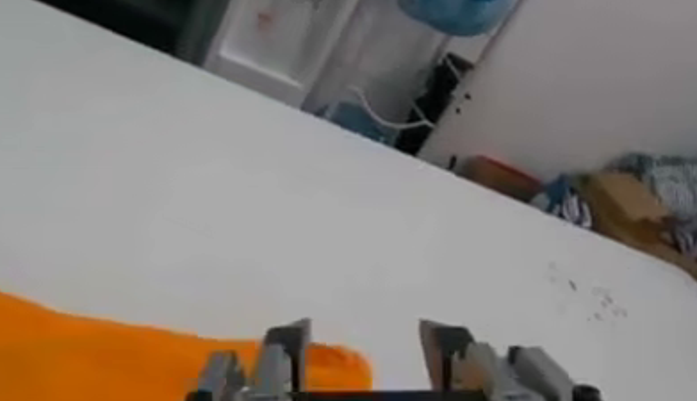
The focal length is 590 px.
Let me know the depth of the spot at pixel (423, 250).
Approximately 52.9 centimeters.
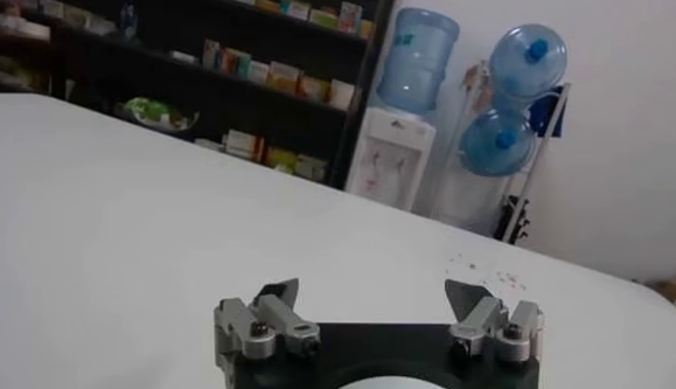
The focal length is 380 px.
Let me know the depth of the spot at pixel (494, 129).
Approximately 148.8 centimeters.
